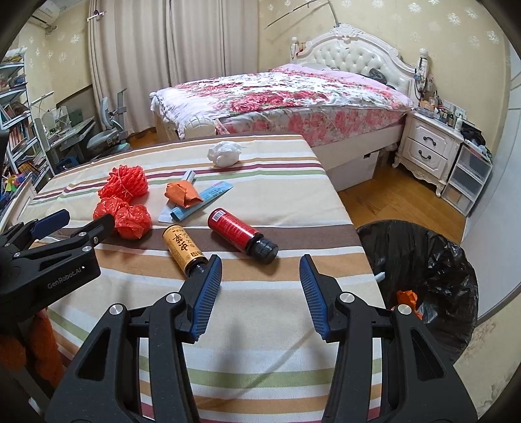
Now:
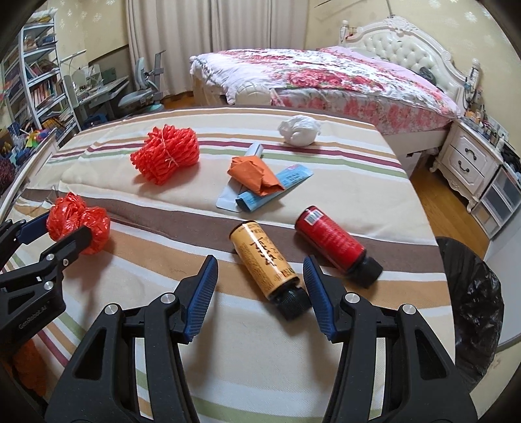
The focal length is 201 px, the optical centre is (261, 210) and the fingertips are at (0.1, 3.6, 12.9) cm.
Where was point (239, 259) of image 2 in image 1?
[170, 253]
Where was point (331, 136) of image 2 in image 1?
[255, 153]
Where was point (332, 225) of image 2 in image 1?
[233, 219]
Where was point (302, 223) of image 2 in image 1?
[211, 221]
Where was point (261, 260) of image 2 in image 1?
[178, 248]
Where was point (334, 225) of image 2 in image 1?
[235, 219]
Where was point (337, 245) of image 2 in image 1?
[234, 233]
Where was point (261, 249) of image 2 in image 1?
[179, 241]
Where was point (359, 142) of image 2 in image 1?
[281, 153]
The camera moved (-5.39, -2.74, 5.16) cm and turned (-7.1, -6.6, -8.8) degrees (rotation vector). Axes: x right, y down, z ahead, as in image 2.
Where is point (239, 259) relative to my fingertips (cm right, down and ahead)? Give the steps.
In image 1: (170, 253)
Lens distortion: too large to triangulate
Depth by eye ≈ 13.9 cm
Right of the camera = (x - centre x) × depth / focal length = (239 - 261) × 13.9 / 201 = -1.5 cm
Down from the camera = (y - centre y) × depth / focal length = (259 - 210) × 13.9 / 201 = 3.4 cm
From the fingertips = (right, down, depth) - fingertips = (-1.5, 3.4, 13.9) - (0.1, 3.6, 12.9) = (-1.6, -0.2, 1.0) cm
Between the fingers? maybe
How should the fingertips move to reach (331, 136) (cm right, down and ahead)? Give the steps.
In image 1: (255, 153)
Lens distortion: too large to triangulate
Depth by eye ≈ 25.5 cm
Right of the camera ≈ 9.8 cm
Down from the camera ≈ -10.2 cm
From the fingertips = (right, down, depth) - fingertips = (9.8, -10.2, 25.5) - (0.1, 3.6, 12.9) = (9.7, -13.8, 12.6) cm
Between the fingers? no
